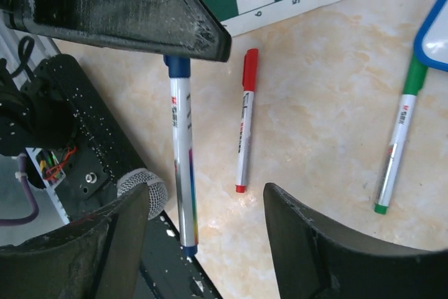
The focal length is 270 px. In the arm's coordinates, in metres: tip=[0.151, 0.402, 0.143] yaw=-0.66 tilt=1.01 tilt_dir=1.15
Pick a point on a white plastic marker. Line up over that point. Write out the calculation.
White plastic marker: at (183, 150)
Where the gripper would land: (207, 188)
Gap right in the image ~ -0.007 m
Gap up in the image ~ 0.020 m
Image right, in the arm's axes = (cos(yaw), sin(yaw)) = (cos(-0.66), sin(-0.66)) = (0.790, -0.613)
Image up, in the arm's axes = (-sin(yaw), cos(yaw)) = (0.613, 0.790)
Move = gap right * image right + gap up * image up = -0.007 * (0.790, -0.613) + 0.020 * (0.613, 0.790) = (0.007, 0.020) m
Goal = tip + move = (0.151, 0.402) + (0.007, 0.020) = (0.158, 0.422) m
Distance to move = sqrt(0.007**2 + 0.020**2) = 0.021 m
Lined up before the move (within 0.02 m)? 0.021 >= 0.02, so no
